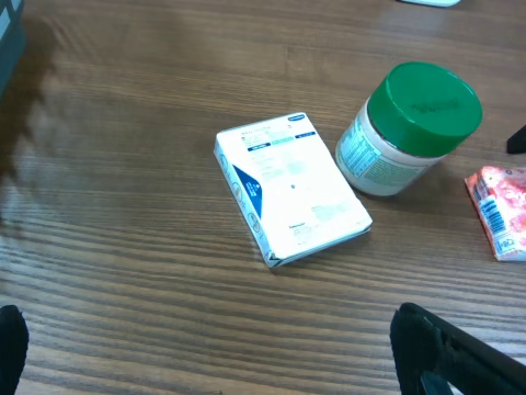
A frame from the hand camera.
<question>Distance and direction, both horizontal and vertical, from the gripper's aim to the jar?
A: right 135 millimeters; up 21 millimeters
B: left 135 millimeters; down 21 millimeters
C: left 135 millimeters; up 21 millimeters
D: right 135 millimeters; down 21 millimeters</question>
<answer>A: right 135 millimeters; up 21 millimeters</answer>
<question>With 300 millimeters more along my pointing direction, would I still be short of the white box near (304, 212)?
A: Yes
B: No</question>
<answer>B: No</answer>
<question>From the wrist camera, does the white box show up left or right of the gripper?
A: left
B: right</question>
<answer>B: right</answer>
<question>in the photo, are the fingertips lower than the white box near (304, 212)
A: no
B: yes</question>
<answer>B: yes</answer>
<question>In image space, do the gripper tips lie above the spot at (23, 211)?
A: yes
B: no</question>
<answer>B: no</answer>
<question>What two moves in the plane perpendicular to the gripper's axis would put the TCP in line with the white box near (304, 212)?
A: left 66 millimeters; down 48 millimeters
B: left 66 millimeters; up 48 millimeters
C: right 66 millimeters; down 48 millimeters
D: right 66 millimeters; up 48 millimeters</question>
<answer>C: right 66 millimeters; down 48 millimeters</answer>
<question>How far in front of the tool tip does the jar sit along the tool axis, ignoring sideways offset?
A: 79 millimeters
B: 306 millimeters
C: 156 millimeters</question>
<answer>C: 156 millimeters</answer>
